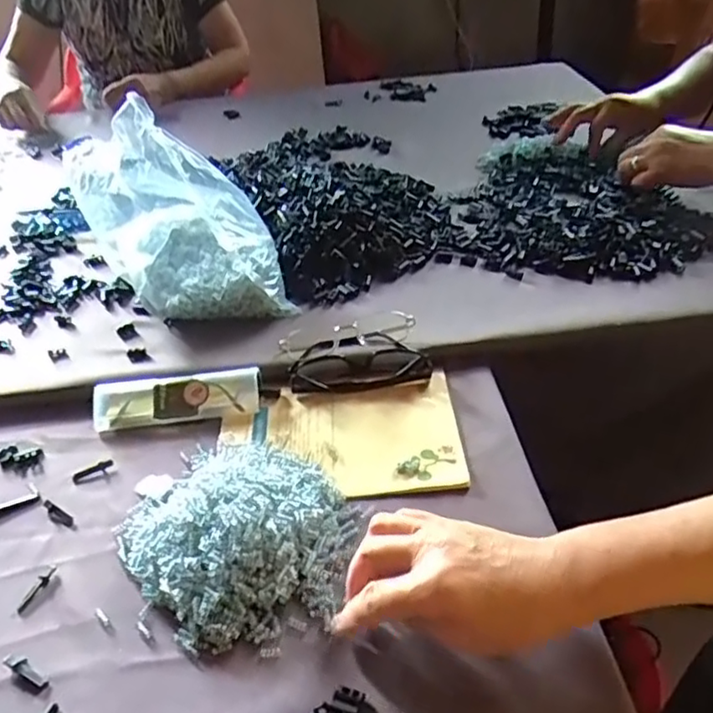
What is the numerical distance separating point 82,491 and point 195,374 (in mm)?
142

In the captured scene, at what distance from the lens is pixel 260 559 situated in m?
0.443

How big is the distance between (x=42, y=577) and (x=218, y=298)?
30.8 cm

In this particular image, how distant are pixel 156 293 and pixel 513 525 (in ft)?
1.398

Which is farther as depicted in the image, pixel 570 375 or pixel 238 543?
pixel 570 375

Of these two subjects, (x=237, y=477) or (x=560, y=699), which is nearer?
(x=560, y=699)

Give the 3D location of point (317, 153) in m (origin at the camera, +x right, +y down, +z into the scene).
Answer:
(-0.065, -0.338, 1.070)

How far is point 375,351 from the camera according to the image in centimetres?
61.4

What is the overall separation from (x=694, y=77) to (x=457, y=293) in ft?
1.820

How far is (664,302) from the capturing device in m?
0.639

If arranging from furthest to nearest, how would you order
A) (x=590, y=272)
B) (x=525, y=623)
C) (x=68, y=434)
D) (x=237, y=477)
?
(x=590, y=272), (x=68, y=434), (x=237, y=477), (x=525, y=623)

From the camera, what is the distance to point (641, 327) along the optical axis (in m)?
0.630

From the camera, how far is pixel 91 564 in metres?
0.487

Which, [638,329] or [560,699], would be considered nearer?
[560,699]

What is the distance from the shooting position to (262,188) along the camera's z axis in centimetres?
88.8

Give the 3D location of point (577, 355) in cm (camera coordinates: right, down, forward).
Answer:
(22.1, -0.1, 64.4)

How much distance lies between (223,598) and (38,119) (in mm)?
1206

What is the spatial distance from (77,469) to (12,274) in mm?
369

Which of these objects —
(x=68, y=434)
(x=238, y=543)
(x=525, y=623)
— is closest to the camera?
(x=525, y=623)

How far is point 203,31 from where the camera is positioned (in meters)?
1.617

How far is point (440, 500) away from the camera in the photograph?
505mm

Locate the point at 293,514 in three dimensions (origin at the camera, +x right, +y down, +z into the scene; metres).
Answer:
(-0.046, 0.114, 0.466)

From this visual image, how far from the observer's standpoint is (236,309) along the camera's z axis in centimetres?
68.2
